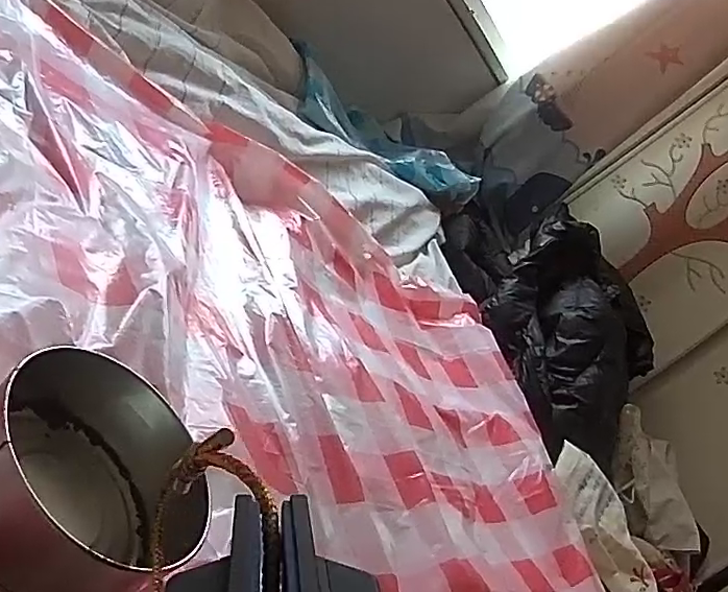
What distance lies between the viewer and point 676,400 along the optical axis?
1.61m

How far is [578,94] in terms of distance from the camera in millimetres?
1465

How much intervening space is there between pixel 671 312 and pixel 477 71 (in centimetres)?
85.4

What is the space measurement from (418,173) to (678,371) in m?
0.95

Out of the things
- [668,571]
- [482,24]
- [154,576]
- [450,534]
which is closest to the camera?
[154,576]

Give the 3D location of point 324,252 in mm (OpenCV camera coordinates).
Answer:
(-47, -54, 784)

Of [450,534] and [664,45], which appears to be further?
[664,45]

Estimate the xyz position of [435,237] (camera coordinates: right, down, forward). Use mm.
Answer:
(144, -117, 1278)

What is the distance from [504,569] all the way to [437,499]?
13.9 centimetres

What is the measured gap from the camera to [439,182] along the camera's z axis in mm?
1329

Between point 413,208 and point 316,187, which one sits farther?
point 413,208

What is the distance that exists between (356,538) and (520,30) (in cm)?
146.4

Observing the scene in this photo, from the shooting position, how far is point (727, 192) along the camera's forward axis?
5.638 ft

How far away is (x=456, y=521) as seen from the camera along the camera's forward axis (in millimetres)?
572

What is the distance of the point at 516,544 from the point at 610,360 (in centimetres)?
56.0

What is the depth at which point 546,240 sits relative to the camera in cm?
120.7

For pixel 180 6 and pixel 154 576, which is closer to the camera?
pixel 154 576

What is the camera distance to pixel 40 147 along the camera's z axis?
0.40 meters

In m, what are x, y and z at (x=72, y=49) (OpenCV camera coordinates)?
(-0.263, -0.238, 0.529)

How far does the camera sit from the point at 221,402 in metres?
0.38

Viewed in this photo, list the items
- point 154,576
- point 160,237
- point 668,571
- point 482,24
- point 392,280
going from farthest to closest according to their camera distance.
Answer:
point 482,24, point 668,571, point 392,280, point 160,237, point 154,576

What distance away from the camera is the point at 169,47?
0.72 metres

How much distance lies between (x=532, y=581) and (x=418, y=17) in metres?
1.14
